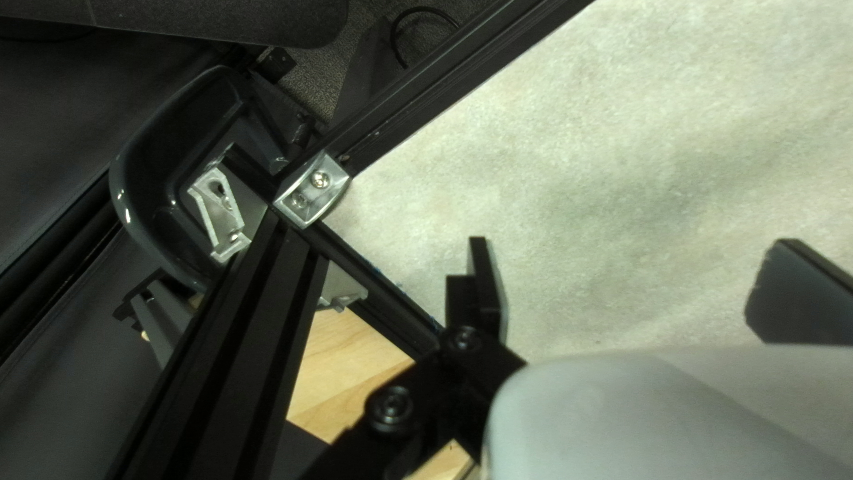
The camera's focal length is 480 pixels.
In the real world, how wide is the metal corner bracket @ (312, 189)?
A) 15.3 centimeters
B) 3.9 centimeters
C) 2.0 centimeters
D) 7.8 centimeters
C) 2.0 centimeters
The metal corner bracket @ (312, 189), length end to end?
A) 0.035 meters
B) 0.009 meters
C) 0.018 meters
A) 0.035 meters
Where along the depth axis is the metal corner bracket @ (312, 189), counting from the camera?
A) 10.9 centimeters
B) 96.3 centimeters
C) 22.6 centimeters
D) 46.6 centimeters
C) 22.6 centimeters
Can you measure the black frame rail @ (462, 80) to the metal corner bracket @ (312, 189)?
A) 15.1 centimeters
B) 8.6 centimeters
B) 8.6 centimeters
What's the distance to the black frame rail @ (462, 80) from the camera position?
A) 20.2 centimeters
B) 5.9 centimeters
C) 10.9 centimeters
A) 20.2 centimeters
